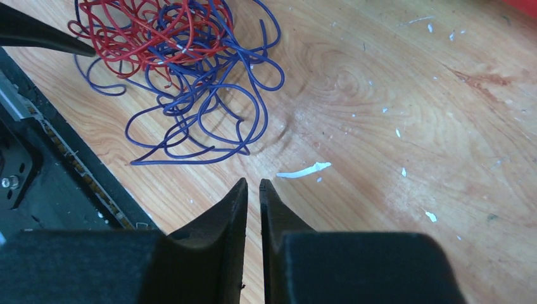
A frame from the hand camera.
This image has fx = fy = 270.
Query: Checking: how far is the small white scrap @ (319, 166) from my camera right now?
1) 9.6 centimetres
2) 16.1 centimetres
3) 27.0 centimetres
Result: 2
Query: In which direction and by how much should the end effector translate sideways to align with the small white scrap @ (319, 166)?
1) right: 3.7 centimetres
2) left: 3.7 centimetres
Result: 1
